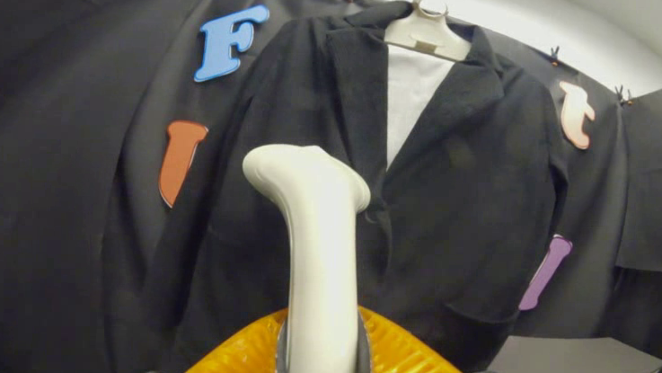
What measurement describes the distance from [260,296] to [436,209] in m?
0.189

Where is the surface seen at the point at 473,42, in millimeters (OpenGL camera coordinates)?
(198, 231, -318)

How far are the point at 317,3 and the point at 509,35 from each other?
76.2 cm

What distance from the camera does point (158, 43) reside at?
73.5cm

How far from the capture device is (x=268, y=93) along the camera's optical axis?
0.990 ft

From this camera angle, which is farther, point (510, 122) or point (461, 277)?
point (510, 122)

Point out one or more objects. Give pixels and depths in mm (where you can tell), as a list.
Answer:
- white hanger [425, 33]
- cream-coloured garment steamer [316, 261]: 121 mm
- black jacket [463, 190]: 263 mm

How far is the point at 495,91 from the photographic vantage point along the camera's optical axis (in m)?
0.277

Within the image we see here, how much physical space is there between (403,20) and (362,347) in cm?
44.4

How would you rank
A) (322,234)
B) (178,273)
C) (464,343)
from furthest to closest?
(178,273) → (464,343) → (322,234)

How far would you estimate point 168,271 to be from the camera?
10.65 inches

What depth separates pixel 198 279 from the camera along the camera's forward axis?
253 millimetres

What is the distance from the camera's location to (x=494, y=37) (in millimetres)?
803

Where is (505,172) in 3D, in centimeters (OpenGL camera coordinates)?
(18.6, 1.9, -26.9)

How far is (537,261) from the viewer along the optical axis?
0.250m

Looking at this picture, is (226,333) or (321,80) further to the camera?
(321,80)

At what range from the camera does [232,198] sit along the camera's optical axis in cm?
26.7

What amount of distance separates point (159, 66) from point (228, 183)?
82.9 cm
